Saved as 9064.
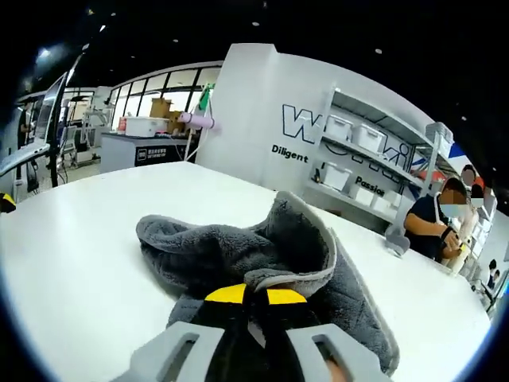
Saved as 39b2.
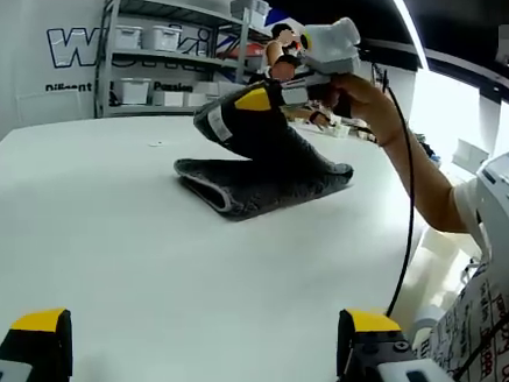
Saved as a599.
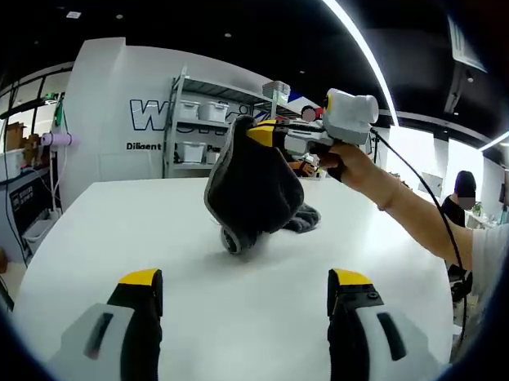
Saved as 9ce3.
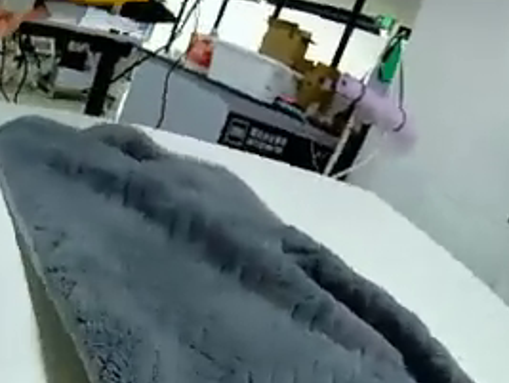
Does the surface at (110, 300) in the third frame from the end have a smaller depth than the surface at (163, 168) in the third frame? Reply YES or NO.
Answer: YES
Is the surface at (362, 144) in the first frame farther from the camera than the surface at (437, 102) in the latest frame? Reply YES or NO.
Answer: NO
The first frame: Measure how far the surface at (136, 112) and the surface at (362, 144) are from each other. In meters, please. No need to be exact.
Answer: 5.6
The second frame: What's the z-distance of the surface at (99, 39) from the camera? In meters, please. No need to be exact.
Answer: 1.8
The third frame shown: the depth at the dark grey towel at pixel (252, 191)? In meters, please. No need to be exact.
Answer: 0.3
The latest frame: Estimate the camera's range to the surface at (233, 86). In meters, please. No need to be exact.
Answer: 2.2
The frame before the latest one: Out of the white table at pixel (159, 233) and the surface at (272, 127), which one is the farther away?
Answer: white table at pixel (159, 233)
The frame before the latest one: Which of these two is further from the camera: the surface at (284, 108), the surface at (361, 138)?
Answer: surface at (284, 108)
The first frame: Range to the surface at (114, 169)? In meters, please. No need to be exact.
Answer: 1.7
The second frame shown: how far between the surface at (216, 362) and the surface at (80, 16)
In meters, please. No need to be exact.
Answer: 3.0
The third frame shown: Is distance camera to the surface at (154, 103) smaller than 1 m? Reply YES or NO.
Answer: NO
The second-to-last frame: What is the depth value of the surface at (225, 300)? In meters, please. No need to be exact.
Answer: 0.2
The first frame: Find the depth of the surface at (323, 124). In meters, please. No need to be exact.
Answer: 1.6
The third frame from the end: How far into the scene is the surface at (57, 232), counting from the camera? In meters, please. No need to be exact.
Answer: 0.2
